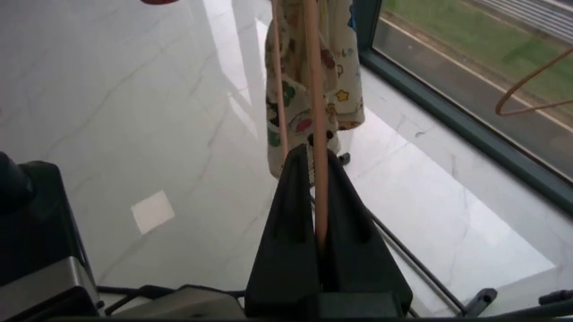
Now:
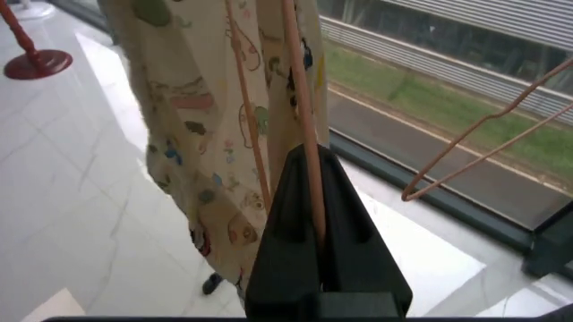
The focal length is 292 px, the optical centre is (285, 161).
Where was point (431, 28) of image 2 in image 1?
out of view
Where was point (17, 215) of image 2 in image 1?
[141, 114]
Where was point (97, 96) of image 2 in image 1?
[209, 25]
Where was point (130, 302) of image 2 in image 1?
[213, 201]
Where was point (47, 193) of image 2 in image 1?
[163, 102]
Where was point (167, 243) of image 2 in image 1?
[249, 163]
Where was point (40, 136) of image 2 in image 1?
[162, 54]
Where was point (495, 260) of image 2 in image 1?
out of view
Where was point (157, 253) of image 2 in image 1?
[239, 169]
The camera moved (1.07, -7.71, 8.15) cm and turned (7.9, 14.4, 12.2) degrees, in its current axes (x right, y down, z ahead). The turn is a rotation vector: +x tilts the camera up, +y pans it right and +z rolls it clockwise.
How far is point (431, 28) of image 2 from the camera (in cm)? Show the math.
Match in image 1: out of view, so can't triangulate
Depth by eye ≈ 103.0 cm
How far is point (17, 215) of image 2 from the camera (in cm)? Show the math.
Match in image 1: (141, 114)
Lens distortion: small
Without the rotation = (141, 114) rotated by (-7.9, -14.4, -12.2) degrees = (32, 195)
Disparity in y = 195 - 215 = -20 px
Pixels from centre = 195 - 161 = 34 px
Depth = (focal length × move down - pixels from centre × move ahead) / disparity = (292 × (-7.71) - 34 × 8.15) / (-20) = (-2251.32 - 277.1) / (-20) = -2528.42 / (-20) = 126.4 cm
